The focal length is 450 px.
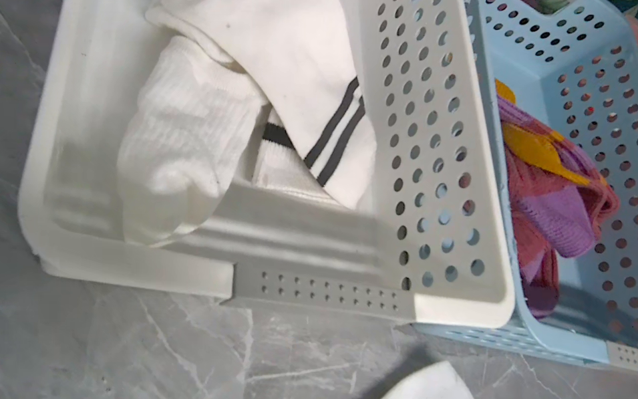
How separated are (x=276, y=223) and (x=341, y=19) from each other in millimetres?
116

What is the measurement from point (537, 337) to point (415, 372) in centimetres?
7.6

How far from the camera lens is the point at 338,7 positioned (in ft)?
0.839

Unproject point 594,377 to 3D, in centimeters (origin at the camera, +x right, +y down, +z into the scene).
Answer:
(21.7, 13.2, 38.5)

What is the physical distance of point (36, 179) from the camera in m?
0.118

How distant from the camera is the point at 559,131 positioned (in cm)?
45.7

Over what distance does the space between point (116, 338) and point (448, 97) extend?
216 mm

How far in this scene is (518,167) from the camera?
309mm

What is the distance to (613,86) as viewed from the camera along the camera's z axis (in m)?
0.428

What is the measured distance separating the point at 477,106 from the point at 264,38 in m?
0.121

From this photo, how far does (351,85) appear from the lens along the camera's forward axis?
10.66 inches

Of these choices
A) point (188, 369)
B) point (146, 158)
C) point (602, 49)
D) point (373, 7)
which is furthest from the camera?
point (602, 49)

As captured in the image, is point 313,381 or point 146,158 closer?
point 146,158

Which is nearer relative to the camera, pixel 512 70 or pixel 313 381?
pixel 313 381

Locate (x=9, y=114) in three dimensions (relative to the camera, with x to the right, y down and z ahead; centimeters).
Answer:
(-14.5, -3.7, 19.4)

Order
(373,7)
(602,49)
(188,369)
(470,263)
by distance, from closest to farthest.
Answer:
1. (188,369)
2. (470,263)
3. (373,7)
4. (602,49)

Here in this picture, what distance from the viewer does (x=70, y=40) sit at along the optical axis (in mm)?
135

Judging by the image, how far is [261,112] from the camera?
253 mm

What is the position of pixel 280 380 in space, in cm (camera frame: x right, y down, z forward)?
(-2.1, 8.6, 23.1)

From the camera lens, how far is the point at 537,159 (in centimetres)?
31.0

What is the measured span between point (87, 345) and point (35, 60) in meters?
0.132

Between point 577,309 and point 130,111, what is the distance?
373mm
